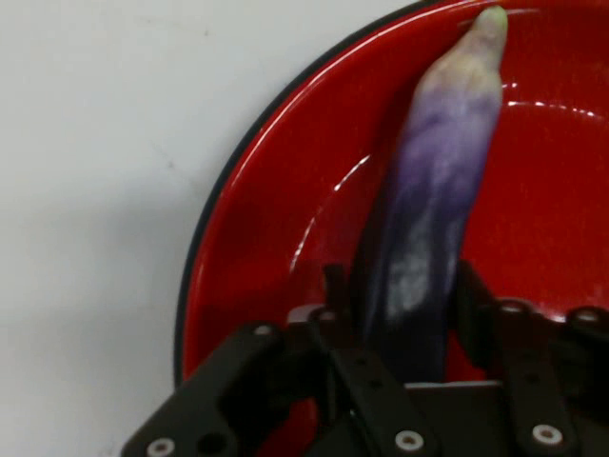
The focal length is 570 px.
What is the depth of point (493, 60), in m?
0.179
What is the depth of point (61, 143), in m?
0.220
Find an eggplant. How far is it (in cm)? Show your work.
Position in the image: (409, 251)
Opposite edges: (384, 180), (474, 199)
Size in pixels = √((474 − 384)² + (199 − 180)²) = 92 px
Real size ≈ 2.8 cm
Depth = focal length × real size ÷ size in pixels = 570 × 2.8 ÷ 92 = 17.3 cm
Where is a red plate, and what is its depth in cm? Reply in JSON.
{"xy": [288, 205], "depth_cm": 19.8}
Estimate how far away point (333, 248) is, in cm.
20.5
